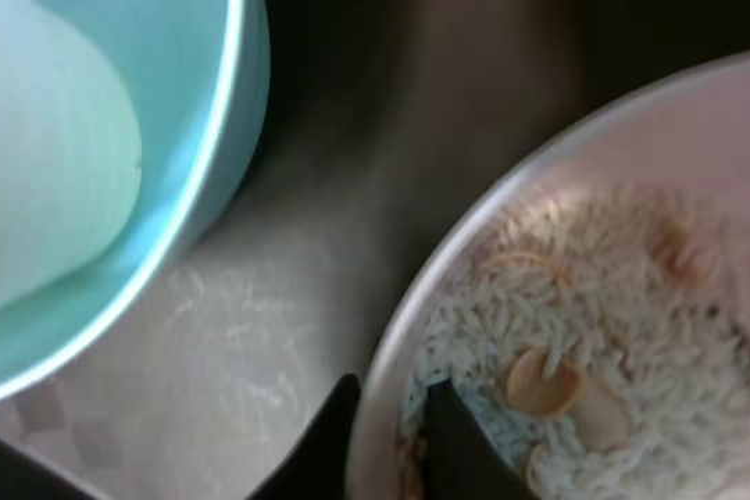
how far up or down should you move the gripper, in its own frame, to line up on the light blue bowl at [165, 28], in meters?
up by 0.074

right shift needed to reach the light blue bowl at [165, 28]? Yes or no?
No

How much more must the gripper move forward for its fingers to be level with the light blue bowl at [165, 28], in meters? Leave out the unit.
0.038

